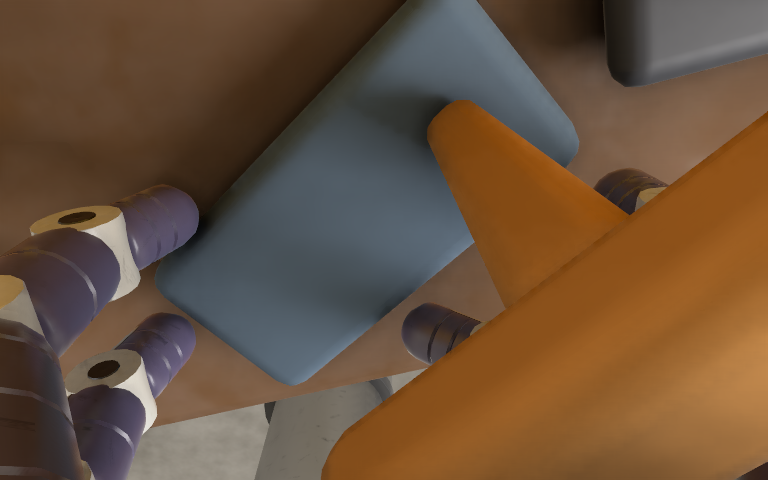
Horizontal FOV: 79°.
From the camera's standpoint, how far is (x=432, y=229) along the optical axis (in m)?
0.193

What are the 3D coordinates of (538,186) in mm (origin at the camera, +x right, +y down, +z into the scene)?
(25, -9, 76)

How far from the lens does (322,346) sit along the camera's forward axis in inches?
8.51

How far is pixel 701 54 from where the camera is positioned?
168mm

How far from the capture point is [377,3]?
0.620 feet

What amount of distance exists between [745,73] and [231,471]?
155.0 cm

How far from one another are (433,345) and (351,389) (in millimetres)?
331

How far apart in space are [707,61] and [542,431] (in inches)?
7.16

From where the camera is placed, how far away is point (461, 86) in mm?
171

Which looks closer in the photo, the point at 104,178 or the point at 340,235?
the point at 340,235

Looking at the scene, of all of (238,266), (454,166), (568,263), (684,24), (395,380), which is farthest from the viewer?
(395,380)

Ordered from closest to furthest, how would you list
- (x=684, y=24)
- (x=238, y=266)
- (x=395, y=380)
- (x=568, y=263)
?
(x=568, y=263) → (x=684, y=24) → (x=238, y=266) → (x=395, y=380)

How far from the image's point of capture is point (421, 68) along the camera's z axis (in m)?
0.168

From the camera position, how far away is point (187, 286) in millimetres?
203

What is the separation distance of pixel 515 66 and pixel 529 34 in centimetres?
3.5

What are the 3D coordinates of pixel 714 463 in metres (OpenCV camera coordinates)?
(0.031, 0.021, 0.044)

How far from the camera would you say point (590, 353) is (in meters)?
0.044

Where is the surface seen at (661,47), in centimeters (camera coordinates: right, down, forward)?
(9.8, -6.8, 16.6)

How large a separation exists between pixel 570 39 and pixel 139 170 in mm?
197

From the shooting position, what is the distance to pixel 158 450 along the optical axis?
1.366m

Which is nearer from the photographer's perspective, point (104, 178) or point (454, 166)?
point (454, 166)

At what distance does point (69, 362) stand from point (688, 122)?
0.335 m
